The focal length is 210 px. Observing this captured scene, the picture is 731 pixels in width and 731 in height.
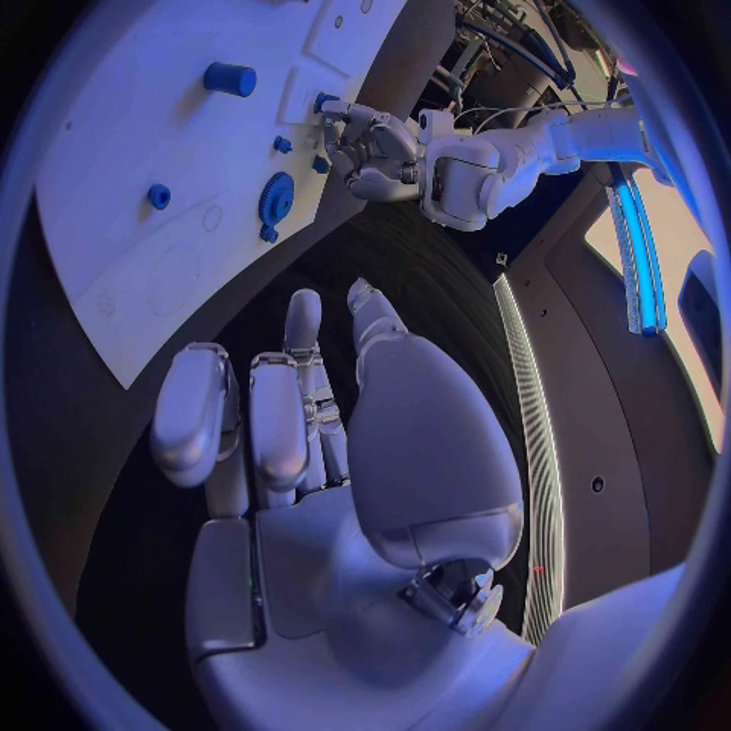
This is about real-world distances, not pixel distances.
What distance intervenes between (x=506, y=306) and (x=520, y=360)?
2.567 ft

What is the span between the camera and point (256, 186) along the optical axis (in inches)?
7.35

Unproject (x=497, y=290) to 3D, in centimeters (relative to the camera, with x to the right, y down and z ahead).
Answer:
(182.6, -80.0, 229.9)

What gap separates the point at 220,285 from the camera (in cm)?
22.5

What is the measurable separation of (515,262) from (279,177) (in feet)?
10.588

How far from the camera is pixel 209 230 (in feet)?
0.523

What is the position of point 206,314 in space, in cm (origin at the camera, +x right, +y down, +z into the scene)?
(-21.4, -5.7, 23.6)

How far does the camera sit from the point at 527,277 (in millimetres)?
1919

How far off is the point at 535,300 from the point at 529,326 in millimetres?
307

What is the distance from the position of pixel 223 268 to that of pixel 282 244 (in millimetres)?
157

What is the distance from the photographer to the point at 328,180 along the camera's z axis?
0.344 m

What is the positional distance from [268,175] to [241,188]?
4.4cm

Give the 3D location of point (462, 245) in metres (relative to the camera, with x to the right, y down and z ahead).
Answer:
(1.315, -1.227, 2.274)

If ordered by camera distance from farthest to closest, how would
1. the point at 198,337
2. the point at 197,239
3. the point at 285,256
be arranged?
the point at 285,256 > the point at 198,337 > the point at 197,239

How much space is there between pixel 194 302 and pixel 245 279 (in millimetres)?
116

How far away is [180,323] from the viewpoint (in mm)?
182

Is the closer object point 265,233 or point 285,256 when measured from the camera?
point 265,233

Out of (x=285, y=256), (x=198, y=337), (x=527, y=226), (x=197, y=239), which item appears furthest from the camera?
(x=527, y=226)

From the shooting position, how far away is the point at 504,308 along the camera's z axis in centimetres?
201.4

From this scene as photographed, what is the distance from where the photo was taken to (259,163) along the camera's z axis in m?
0.167

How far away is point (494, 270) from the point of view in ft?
7.577

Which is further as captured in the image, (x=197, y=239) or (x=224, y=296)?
(x=224, y=296)

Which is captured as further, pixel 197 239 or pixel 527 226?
pixel 527 226
